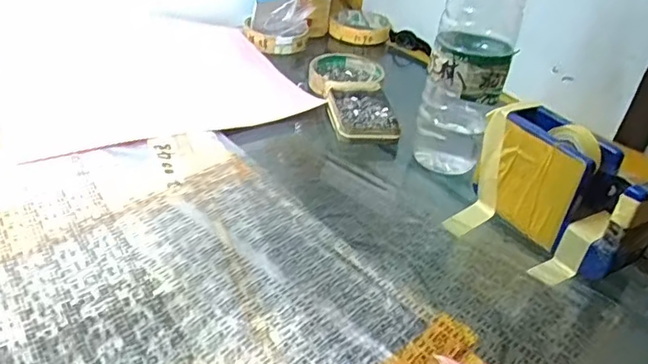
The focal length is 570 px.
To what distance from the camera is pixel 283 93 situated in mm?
629

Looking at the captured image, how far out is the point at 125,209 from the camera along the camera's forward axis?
0.42 meters

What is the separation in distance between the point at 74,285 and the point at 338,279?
16.4 centimetres

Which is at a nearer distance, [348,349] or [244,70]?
[348,349]

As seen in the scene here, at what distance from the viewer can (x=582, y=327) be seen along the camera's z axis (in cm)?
36.9

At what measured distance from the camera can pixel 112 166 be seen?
0.46 metres

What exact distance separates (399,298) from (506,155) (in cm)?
15.8

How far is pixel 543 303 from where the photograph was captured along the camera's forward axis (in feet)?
1.26

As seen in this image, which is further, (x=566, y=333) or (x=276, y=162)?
(x=276, y=162)

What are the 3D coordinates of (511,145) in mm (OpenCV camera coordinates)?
(147, -29, 447)

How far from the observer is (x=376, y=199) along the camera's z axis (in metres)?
0.47

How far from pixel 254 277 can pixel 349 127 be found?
9.00 inches

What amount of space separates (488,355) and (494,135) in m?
0.19

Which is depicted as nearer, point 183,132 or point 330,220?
point 330,220

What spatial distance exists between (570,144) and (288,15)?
0.46 meters

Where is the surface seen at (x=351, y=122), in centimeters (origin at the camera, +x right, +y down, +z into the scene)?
(2.7, -6.0, 57.1)

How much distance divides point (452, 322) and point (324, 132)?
0.27 metres

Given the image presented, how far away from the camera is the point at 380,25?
2.798 ft

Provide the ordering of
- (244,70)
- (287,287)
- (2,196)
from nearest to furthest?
(287,287), (2,196), (244,70)

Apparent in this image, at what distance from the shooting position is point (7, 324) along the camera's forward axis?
322mm

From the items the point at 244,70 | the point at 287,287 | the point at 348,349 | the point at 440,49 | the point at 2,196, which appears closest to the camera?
the point at 348,349

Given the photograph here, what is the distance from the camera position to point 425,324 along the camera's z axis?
35.5cm

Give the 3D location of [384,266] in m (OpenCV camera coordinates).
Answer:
(0.042, 0.058, 0.397)
